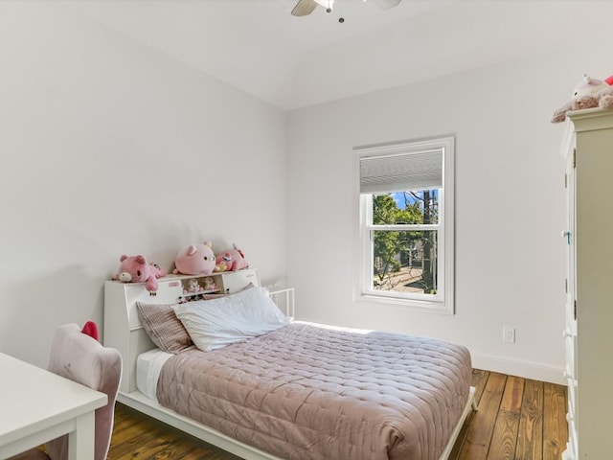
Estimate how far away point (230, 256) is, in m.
3.298
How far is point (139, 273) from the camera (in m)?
2.525
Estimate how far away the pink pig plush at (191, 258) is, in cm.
292.2
